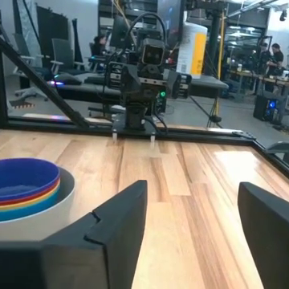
In the direction the gripper is pointing, how far off is the dark blue bowl near (6, 178)? Reply in plain English.
23.6 cm.
Measure the sideways offset of the dark blue bowl near (6, 178) from the jaws. Reply in plain English.
For the dark blue bowl near (6, 178): 25.1 cm left.
